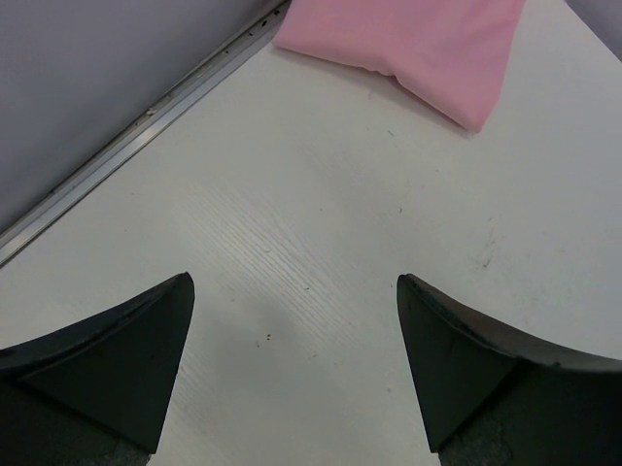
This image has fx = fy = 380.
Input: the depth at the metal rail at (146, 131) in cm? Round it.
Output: 33
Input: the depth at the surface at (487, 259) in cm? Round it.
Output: 36
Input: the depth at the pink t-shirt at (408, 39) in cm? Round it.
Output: 34
